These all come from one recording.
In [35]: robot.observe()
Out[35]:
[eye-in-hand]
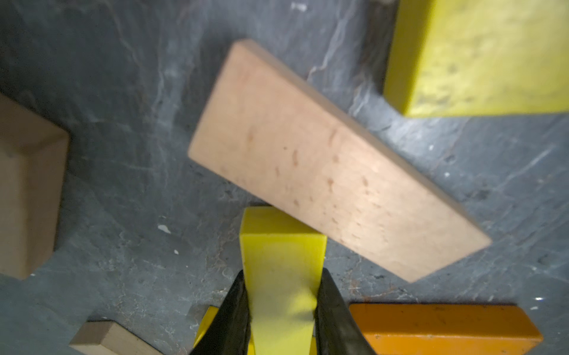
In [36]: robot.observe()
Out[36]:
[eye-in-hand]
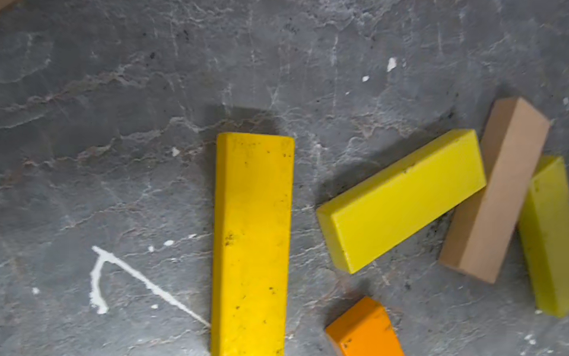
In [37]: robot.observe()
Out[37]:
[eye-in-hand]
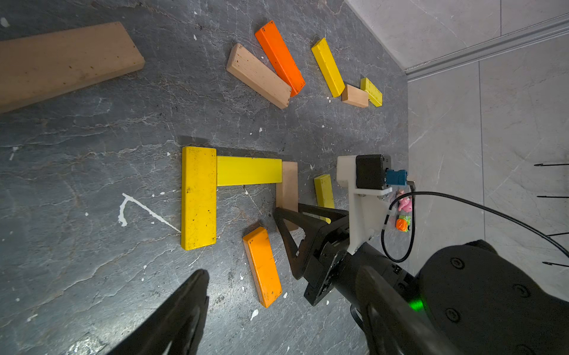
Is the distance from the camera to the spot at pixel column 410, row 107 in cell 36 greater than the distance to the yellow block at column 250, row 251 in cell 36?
yep
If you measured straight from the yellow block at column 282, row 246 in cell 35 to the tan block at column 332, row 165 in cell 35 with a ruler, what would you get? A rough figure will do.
It comes to 3 cm.
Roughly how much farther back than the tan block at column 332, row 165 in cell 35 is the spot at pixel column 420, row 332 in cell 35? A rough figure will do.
My estimate is 5 cm.
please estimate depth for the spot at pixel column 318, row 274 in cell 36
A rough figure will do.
The spot at pixel column 318, row 274 in cell 36 sits about 19 cm away.
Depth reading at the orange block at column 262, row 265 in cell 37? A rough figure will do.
24 cm.
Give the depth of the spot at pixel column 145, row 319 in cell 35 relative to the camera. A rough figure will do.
The depth is 15 cm.
